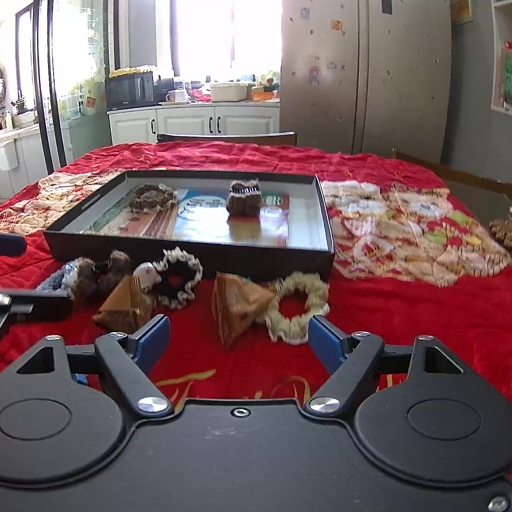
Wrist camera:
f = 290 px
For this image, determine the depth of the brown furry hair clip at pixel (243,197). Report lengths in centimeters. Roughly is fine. About 37 centimeters from the camera.
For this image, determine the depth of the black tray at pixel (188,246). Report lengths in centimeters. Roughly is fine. About 26 centimeters from the camera.
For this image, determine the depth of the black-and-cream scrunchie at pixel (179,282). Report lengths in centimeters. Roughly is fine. About 25 centimeters from the camera.
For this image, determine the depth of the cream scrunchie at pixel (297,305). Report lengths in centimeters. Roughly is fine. About 25 centimeters from the camera.
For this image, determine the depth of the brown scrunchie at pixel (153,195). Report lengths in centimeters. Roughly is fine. About 42 centimeters from the camera.
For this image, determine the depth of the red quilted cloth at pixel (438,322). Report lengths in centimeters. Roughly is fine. About 22 centimeters from the camera.
